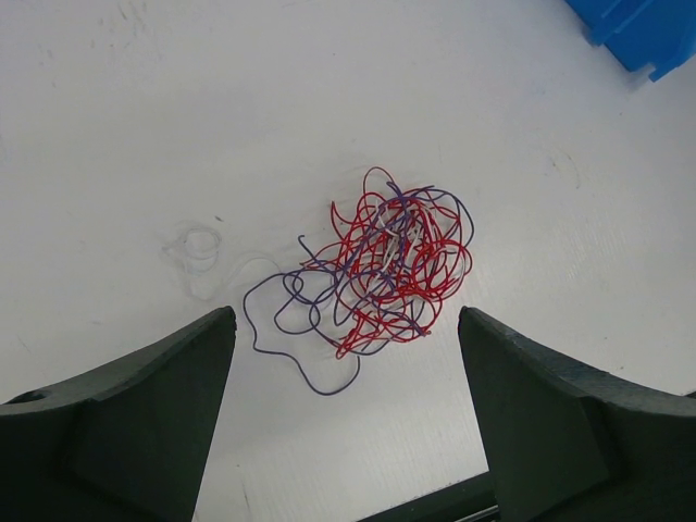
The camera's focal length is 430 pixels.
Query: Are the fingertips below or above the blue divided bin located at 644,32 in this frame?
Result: Below.
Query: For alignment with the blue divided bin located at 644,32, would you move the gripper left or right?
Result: Right.
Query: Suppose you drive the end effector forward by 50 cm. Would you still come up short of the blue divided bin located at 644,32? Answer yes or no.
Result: No.
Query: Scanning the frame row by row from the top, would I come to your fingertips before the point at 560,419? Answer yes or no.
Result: Yes.
